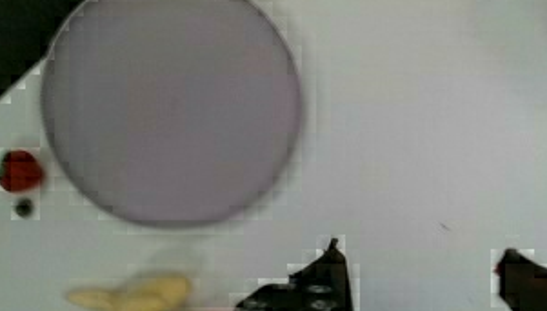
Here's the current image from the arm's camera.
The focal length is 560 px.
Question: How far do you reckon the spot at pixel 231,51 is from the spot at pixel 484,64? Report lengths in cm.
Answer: 24.8 cm

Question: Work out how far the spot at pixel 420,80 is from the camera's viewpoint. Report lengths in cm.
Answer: 54.5 cm

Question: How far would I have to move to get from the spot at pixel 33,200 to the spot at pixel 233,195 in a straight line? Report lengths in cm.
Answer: 19.5 cm

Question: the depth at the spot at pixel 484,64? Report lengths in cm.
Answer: 54.1 cm

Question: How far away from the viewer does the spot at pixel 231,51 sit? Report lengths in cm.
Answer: 54.6 cm

